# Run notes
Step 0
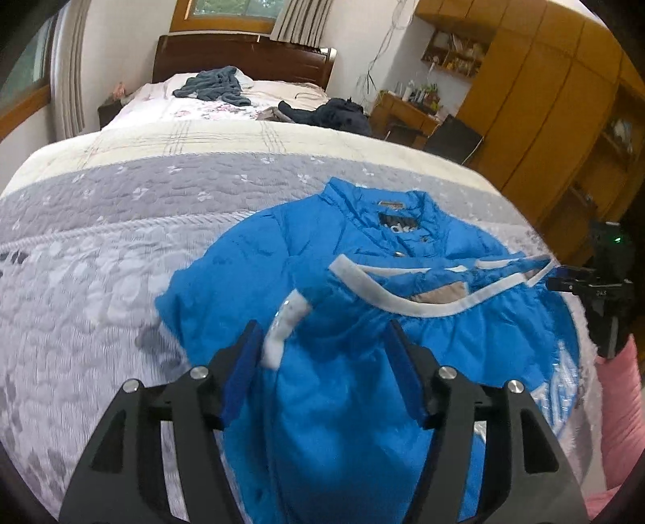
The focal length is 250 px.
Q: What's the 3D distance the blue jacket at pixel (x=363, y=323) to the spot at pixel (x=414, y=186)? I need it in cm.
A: 40.2 centimeters
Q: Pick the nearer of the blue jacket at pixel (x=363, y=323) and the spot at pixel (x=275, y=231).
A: The blue jacket at pixel (x=363, y=323)
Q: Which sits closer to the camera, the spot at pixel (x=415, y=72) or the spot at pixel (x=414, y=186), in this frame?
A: The spot at pixel (x=414, y=186)
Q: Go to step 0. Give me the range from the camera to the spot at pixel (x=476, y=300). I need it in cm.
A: 15.8 centimeters
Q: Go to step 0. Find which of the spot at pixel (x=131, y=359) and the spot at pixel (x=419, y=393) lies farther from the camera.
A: The spot at pixel (x=131, y=359)
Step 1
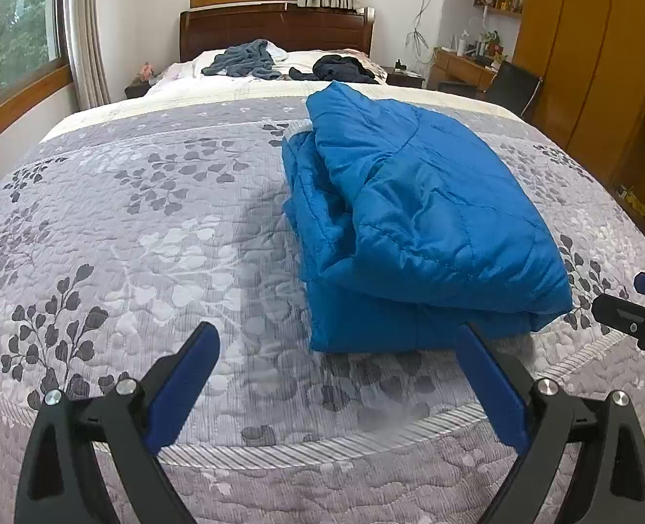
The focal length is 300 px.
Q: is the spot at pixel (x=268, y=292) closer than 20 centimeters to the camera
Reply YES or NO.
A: NO
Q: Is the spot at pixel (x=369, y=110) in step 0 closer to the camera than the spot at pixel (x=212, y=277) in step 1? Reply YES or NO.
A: NO
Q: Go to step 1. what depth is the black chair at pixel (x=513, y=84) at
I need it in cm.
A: 138.1 centimeters
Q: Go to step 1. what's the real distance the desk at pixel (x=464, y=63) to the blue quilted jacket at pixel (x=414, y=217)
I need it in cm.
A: 266.9 centimeters
